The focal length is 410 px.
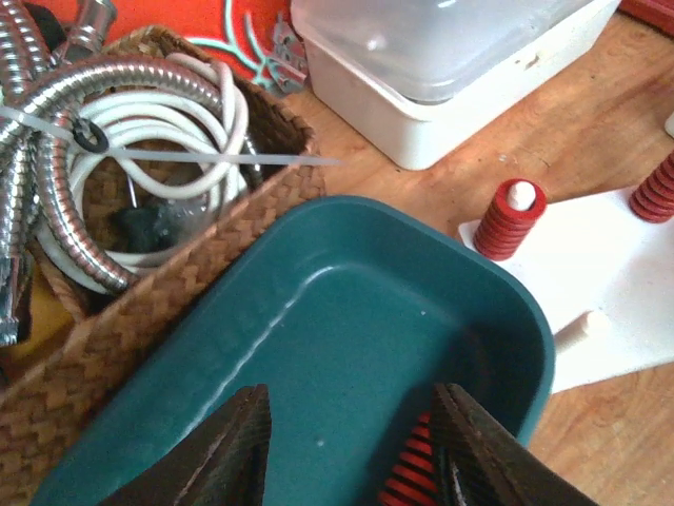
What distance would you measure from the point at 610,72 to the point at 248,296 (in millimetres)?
393

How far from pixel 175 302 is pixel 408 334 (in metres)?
0.14

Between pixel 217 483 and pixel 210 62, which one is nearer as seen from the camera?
pixel 217 483

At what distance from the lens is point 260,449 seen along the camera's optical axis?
0.09 meters

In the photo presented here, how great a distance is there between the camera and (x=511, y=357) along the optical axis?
0.23m

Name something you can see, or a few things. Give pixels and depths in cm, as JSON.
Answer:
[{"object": "red spring", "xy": [416, 477], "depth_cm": 21.0}, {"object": "teal bin", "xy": [506, 306], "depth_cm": 22.0}]

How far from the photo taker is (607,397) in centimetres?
24.7

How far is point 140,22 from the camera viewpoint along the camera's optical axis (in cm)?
29.7

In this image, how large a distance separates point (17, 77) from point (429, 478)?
0.27 metres

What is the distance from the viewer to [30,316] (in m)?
0.19

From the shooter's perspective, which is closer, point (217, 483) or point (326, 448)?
point (217, 483)

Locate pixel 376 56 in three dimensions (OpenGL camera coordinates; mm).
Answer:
(21, 130, -264)

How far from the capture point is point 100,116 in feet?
0.71

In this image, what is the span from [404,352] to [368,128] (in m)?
0.18

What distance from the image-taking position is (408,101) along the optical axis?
26.6 cm

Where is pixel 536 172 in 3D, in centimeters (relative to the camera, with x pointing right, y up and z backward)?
(15.5, 6.9, -32.9)

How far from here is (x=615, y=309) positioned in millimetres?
258
